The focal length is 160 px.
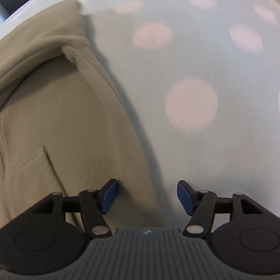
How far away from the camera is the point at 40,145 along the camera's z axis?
18.6cm

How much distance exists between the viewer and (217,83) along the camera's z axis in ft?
0.61

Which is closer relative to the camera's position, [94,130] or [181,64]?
[94,130]

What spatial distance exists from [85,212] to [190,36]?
27.1 centimetres

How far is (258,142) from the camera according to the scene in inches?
6.13

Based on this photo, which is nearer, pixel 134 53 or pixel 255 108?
pixel 255 108

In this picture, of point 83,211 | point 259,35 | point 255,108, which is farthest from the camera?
point 259,35

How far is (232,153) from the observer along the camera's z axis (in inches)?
6.27

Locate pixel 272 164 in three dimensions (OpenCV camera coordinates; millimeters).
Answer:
(160, 29, 144)

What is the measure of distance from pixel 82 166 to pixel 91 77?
10.1 cm

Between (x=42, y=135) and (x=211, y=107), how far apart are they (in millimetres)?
221

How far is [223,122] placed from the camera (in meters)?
0.17

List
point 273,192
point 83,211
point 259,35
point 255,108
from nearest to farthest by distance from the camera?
point 83,211 → point 273,192 → point 255,108 → point 259,35

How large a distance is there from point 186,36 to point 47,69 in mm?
234

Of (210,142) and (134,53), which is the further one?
(134,53)

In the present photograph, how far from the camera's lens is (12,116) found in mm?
213

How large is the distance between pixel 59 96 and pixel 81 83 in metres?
0.04

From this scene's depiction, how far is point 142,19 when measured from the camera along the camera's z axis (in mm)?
248

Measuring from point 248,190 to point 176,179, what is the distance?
8.7 cm

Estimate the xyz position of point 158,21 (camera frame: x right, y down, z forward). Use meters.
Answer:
(0.031, -0.221, 0.239)

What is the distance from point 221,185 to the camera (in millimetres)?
152

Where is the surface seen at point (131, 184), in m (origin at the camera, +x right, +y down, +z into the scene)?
(-0.007, 0.039, 0.137)

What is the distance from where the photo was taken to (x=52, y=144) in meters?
0.18
